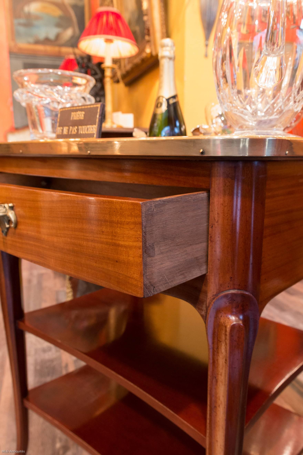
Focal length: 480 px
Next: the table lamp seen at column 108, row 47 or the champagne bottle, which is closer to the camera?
champagne bottle
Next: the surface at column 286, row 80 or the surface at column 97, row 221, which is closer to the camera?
surface at column 97, row 221
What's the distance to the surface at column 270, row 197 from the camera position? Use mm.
702
